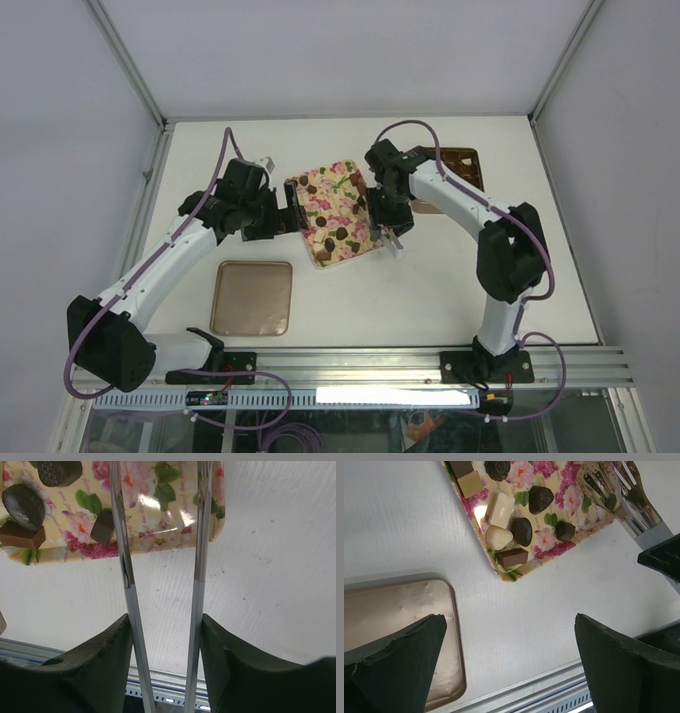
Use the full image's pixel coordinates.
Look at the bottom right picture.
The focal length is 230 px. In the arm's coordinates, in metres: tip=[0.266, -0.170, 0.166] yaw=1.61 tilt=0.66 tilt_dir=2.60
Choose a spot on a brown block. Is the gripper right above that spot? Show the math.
Brown block: pixel (513, 557)
Where the gripper would land: (461, 566)
Offset right in the picture: about 0.059 m
Offset up in the picture: about 0.010 m
Picture right, in the arm's axes = (cos(yaw), sin(yaw)) = (cos(1.61), sin(1.61)) = (-0.039, 0.999)
Picture up, in the arm's axes = (-sin(yaw), cos(yaw)) = (-0.999, -0.039)
Move = offset right * picture right + offset up * picture up = 0.059 * (-0.039, 0.999) + 0.010 * (-0.999, -0.039) = (-0.012, 0.059) m
Goal = tip + move = (0.266, -0.170) + (-0.012, 0.059) = (0.254, -0.111) m
Length of the move = sqrt((-0.012)^2 + 0.059^2) = 0.060 m
Lined up (within 0.02 m)? 0.060 >= 0.02, so no
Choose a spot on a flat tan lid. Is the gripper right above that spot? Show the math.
Flat tan lid: pixel (364, 619)
Where the gripper would land: (461, 566)
Offset right in the picture: about -0.113 m
Offset up in the picture: about -0.049 m
Picture right, in the arm's axes = (cos(yaw), sin(yaw)) = (cos(1.61), sin(1.61)) = (-0.039, 0.999)
Picture up, in the arm's axes = (-sin(yaw), cos(yaw)) = (-0.999, -0.039)
Move = offset right * picture right + offset up * picture up = -0.113 * (-0.039, 0.999) + (-0.049) * (-0.999, -0.039) = (0.053, -0.111) m
Goal = tip + move = (0.266, -0.170) + (0.053, -0.111) = (0.319, -0.281) m
Length of the move = sqrt(0.053^2 + (-0.111)^2) = 0.123 m
Lined up (within 0.02 m)? 0.123 >= 0.02, so no
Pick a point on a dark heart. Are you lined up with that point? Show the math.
Dark heart: pixel (540, 499)
Where the gripper would land: (461, 566)
Offset right in the picture: about 0.096 m
Offset up in the picture: about 0.078 m
Picture right, in the arm's axes = (cos(yaw), sin(yaw)) = (cos(1.61), sin(1.61)) = (-0.039, 0.999)
Picture up, in the arm's axes = (-sin(yaw), cos(yaw)) = (-0.999, -0.039)
Move = offset right * picture right + offset up * picture up = 0.096 * (-0.039, 0.999) + 0.078 * (-0.999, -0.039) = (-0.082, 0.093) m
Goal = tip + move = (0.266, -0.170) + (-0.082, 0.093) = (0.184, -0.077) m
Length of the move = sqrt((-0.082)^2 + 0.093^2) = 0.124 m
Lined up (within 0.02 m)? 0.124 >= 0.02, so no
